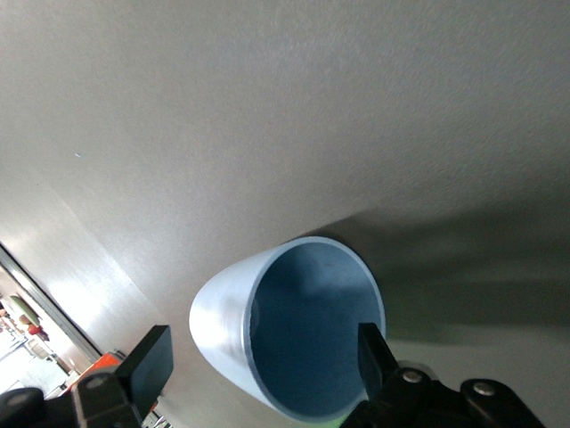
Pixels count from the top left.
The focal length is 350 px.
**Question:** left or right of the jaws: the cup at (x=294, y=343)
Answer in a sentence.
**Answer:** To line up with the cup at (x=294, y=343), the gripper must shift right.

